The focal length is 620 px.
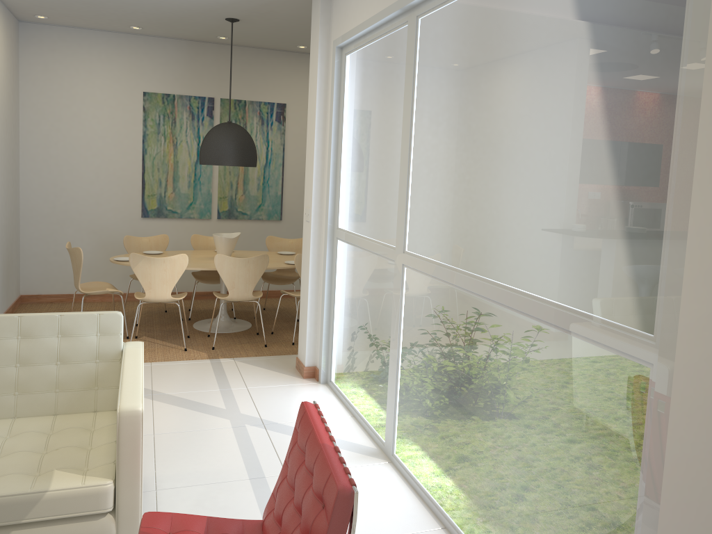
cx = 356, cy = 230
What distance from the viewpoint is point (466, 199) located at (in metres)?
2.89

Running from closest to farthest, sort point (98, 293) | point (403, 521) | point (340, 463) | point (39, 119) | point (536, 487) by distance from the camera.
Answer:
point (340, 463)
point (536, 487)
point (403, 521)
point (98, 293)
point (39, 119)

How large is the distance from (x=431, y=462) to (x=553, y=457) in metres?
1.06

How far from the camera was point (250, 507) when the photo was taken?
123 inches

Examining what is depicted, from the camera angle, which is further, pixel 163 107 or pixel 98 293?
pixel 163 107

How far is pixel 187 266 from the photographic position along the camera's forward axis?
19.4ft

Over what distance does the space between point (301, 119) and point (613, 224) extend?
6353mm

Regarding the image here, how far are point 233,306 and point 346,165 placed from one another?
11.6 ft

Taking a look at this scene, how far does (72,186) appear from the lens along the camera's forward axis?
23.6ft

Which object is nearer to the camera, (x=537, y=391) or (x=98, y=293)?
(x=537, y=391)

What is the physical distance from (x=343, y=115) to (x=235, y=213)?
11.5 feet

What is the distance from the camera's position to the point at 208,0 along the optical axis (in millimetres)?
5601

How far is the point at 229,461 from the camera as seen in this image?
11.8ft

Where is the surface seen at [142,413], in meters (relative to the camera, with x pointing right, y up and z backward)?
(-0.86, -0.73, -2.48)

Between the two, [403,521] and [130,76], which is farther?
[130,76]

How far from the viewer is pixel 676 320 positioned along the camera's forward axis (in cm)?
167

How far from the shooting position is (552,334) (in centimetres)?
228

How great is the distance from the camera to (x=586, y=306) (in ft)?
6.91

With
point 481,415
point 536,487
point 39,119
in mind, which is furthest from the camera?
point 39,119

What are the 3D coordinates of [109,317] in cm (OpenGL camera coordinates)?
(-128, -45, -320)

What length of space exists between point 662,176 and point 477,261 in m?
1.09

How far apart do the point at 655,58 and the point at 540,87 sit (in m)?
0.56

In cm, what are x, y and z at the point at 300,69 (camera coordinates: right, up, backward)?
(-71, 208, -792)
